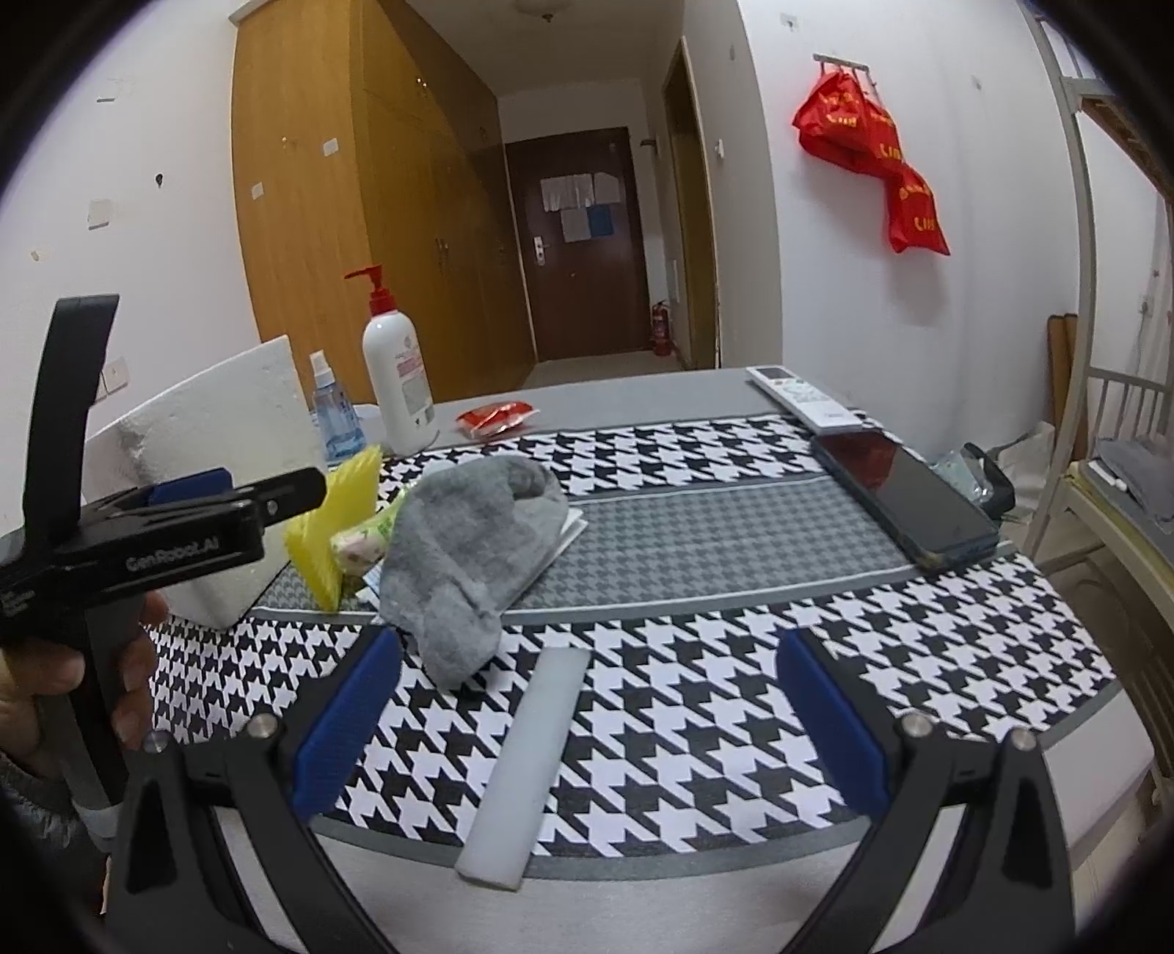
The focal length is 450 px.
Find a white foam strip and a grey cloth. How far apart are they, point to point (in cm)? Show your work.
White foam strip: at (503, 836), depth ≈ 11.8 cm
Grey cloth: at (478, 528), depth ≈ 23.4 cm
Difference across the image ≈ 10.2 cm
Depth difference = 23.4 - 11.8 = 11.6 cm
Total distance = √(difference across the image² + depth difference²) = √(10.2² + 11.6²) = 15.4 cm
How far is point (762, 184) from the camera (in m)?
1.045
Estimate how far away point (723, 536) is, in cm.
26.1
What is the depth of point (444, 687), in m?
0.185
